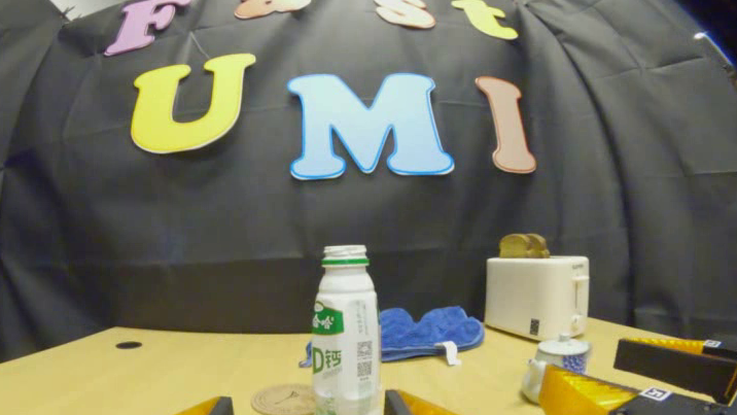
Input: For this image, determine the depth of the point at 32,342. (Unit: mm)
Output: ~440mm
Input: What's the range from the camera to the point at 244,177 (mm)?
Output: ~680mm
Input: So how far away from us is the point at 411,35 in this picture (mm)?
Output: ~819mm
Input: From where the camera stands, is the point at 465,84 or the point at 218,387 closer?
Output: the point at 218,387
